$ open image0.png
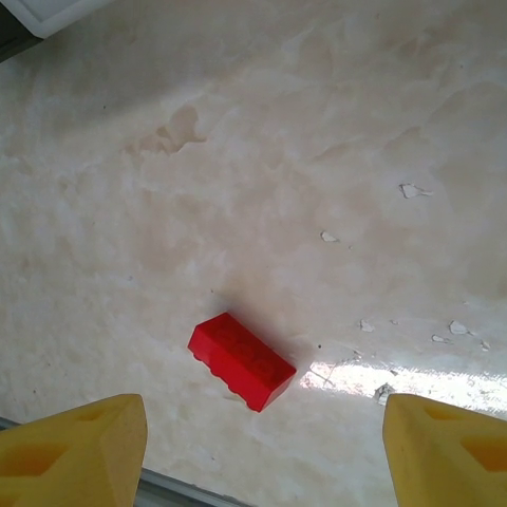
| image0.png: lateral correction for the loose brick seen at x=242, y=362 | left |
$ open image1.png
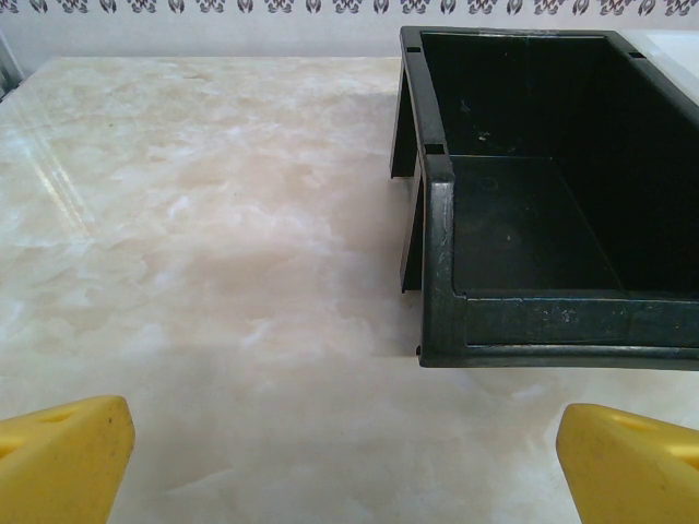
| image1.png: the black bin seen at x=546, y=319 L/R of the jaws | right |
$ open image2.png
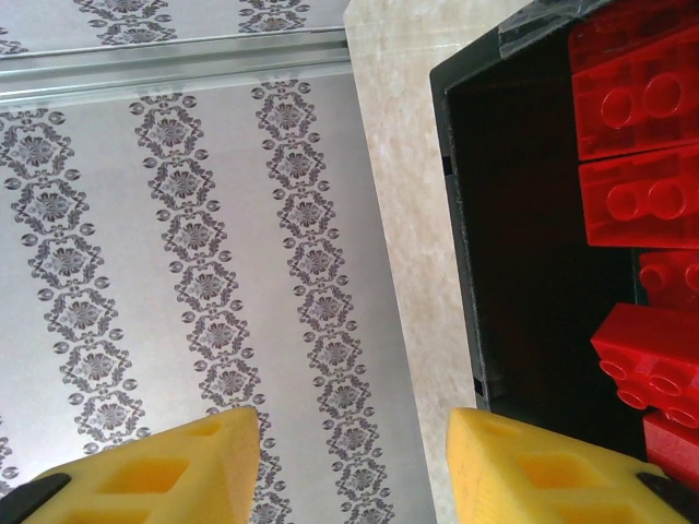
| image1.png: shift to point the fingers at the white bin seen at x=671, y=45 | 18.0 cm right; 7.8 cm up |
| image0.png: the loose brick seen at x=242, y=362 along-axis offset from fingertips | 13.0 cm |
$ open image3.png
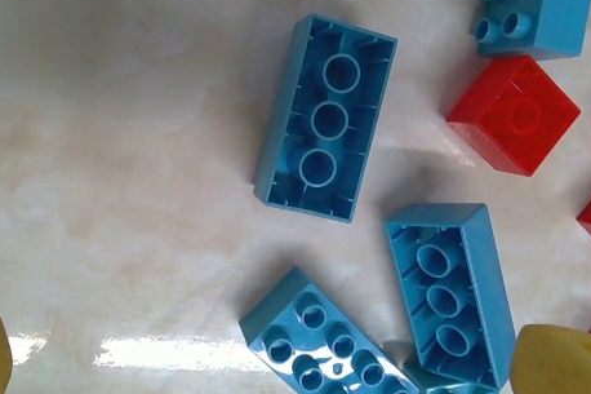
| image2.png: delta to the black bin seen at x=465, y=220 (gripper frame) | 4.2 cm right; 1.9 cm up; 8.0 cm forward |
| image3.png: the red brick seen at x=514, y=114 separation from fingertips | 13.7 cm |
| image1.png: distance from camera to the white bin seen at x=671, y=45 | 23.5 cm |
